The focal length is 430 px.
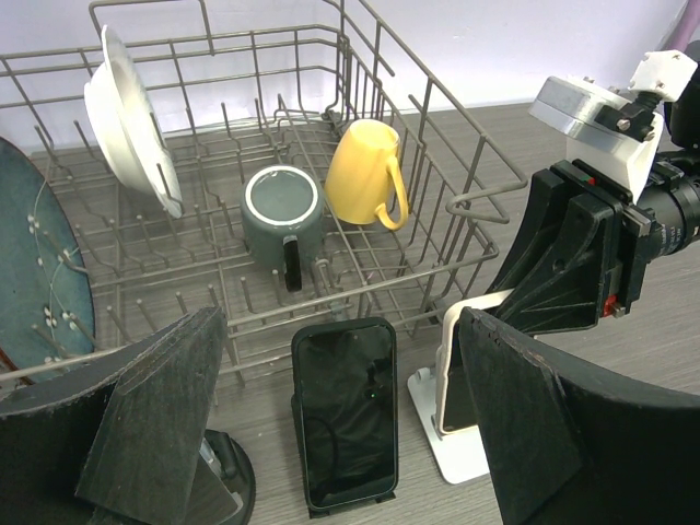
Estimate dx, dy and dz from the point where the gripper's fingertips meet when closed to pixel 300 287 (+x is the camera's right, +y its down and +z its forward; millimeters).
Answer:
(-50, 5, 299)

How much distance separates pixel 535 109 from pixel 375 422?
0.24 meters

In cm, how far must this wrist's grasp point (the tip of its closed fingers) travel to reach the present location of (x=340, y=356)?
15.7

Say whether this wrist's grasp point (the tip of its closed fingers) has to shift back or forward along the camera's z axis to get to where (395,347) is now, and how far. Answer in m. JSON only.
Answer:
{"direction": "forward", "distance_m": 0.159}

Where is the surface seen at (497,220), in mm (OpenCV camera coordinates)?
(104, -32, 305)

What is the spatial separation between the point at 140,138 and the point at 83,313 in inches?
8.33

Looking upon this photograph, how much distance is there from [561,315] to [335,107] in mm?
529

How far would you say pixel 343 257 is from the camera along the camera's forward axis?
0.54m

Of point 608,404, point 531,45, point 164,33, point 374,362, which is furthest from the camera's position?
point 531,45

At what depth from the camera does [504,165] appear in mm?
684

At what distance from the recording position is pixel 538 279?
0.27m

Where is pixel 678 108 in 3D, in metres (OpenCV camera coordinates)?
(0.192, -0.092, 0.249)

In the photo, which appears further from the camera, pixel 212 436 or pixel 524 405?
pixel 212 436

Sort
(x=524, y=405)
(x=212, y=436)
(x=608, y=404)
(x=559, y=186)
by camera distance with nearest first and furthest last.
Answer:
(x=608, y=404) → (x=524, y=405) → (x=559, y=186) → (x=212, y=436)

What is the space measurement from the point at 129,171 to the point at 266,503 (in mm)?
346

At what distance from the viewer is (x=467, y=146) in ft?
2.33

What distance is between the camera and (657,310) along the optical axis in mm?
533

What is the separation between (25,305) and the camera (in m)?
0.34

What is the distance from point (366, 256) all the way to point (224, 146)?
0.29 m

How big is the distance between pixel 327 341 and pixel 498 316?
11.8 cm

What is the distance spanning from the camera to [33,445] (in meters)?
0.06

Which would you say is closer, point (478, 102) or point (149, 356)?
point (149, 356)

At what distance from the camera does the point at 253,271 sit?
51.8cm

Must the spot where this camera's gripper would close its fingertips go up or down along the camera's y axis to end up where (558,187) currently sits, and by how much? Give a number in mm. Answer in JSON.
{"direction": "up", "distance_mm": 66}

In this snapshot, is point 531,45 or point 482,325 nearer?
point 482,325

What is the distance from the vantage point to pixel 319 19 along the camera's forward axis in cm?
61.1

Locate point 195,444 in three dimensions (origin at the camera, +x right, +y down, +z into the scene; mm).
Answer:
(-44, 51, 121)
